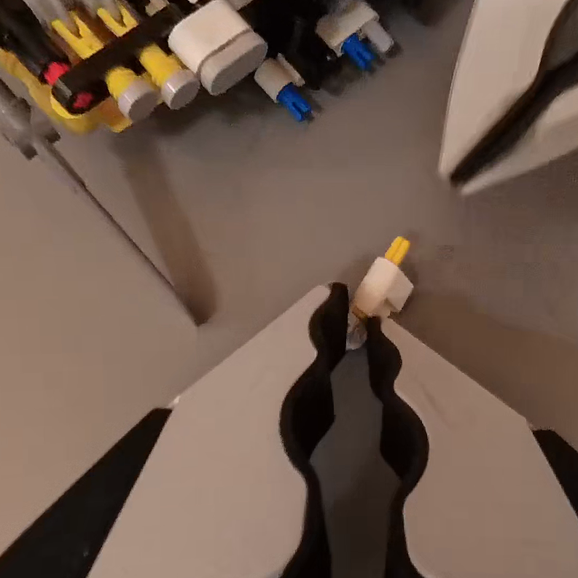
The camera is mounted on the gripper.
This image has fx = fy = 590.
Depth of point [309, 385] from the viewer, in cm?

Around 10.2 cm

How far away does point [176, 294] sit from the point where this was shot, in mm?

Around 150 mm

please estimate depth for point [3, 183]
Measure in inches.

Around 6.1 in

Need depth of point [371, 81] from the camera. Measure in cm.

Around 18.0 cm

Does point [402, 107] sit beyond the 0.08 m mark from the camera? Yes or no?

Yes

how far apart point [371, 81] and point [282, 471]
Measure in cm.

Around 13.1 cm

